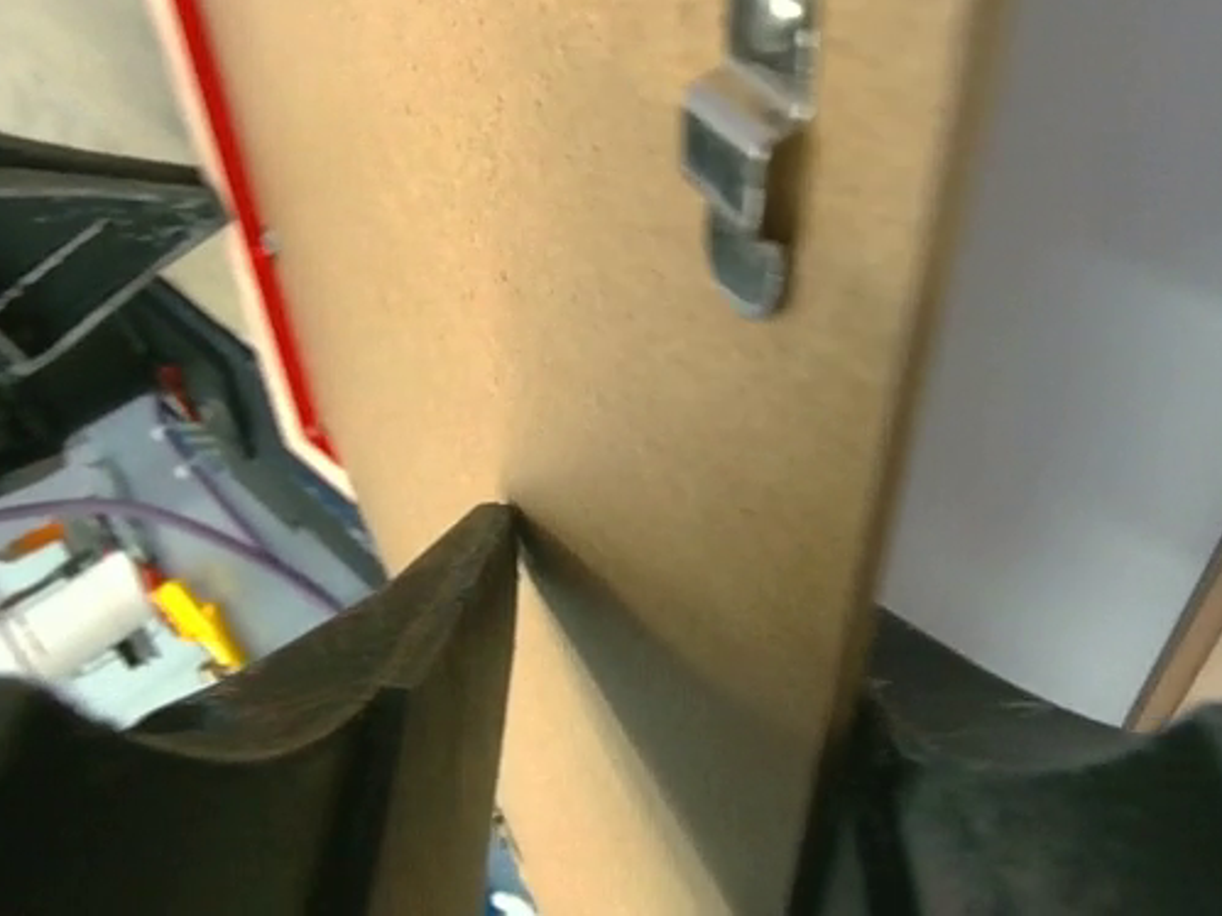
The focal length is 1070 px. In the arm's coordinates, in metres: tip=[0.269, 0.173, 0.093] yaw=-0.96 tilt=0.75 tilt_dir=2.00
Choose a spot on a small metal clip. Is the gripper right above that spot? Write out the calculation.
Small metal clip: pixel (753, 96)
Where the gripper would land: (618, 531)
Gap right in the picture ≈ 0.030 m
Gap up in the picture ≈ 0.084 m
Picture right, in the arm's axes = (cos(yaw), sin(yaw)) = (cos(-0.96), sin(-0.96)) = (0.574, -0.819)
Picture up, in the arm's axes = (-sin(yaw), cos(yaw)) = (0.819, 0.574)
Move = gap right · picture right + gap up · picture up = 0.030 · (0.574, -0.819) + 0.084 · (0.819, 0.574) = (0.086, 0.024) m
Goal = tip + move = (0.269, 0.173) + (0.086, 0.024) = (0.355, 0.197) m
Distance to move = √(0.086² + 0.024²) = 0.089 m
Lined up (within 0.02 m)? 0.089 ≥ 0.02, so no
